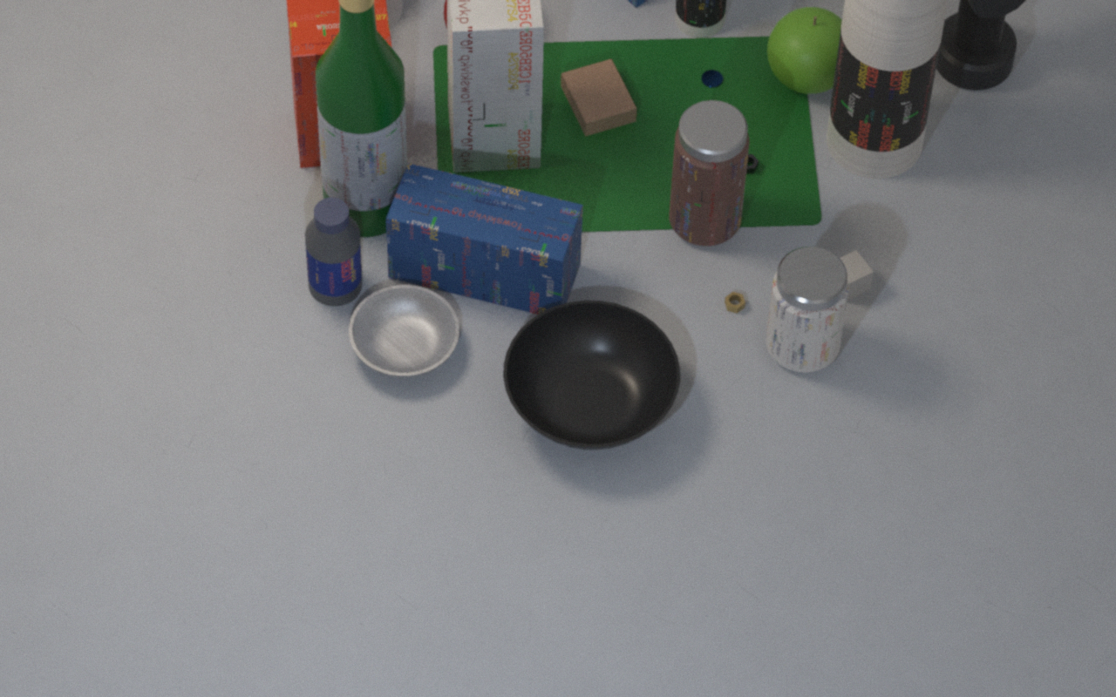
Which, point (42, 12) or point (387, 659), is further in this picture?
point (42, 12)

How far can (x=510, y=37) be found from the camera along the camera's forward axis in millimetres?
2974

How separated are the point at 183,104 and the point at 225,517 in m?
0.447

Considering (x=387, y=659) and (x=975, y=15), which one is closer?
(x=387, y=659)

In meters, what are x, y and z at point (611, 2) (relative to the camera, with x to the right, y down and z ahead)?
(0.050, -0.325, 3.244)

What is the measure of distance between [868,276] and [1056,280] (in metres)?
0.172

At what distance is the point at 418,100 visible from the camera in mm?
3173

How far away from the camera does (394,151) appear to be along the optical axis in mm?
3001

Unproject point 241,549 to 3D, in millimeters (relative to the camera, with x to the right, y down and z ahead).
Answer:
(-266, 168, 2899)

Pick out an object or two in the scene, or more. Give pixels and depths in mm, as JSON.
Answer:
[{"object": "jar", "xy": [709, 173], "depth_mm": 2990}]

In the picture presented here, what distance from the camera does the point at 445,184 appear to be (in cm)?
300.8

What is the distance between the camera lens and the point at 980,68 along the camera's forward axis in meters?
3.165

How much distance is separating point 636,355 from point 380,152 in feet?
0.927

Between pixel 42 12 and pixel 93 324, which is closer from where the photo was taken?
pixel 93 324

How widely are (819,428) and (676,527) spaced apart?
0.162 meters

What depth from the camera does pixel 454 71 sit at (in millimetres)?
3006

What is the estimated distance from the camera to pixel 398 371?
9.831ft

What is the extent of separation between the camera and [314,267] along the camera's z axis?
300.3 cm
